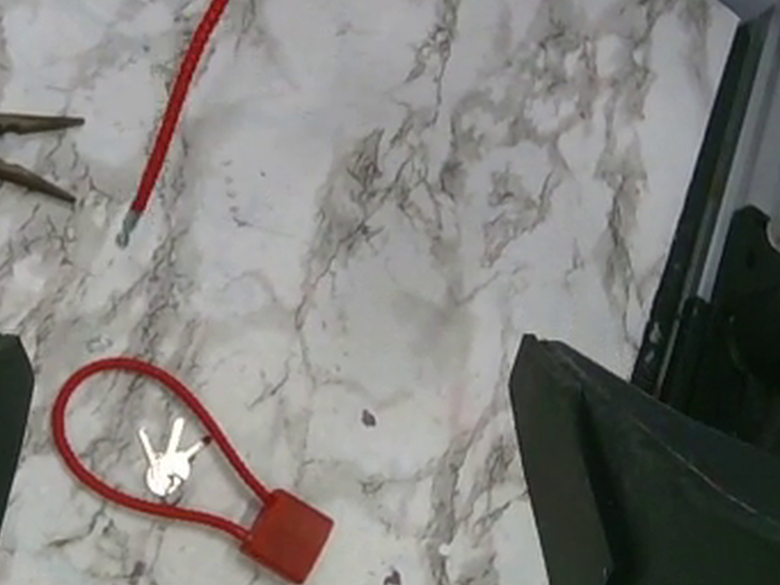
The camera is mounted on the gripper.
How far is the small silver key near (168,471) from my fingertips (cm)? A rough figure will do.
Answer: 28cm
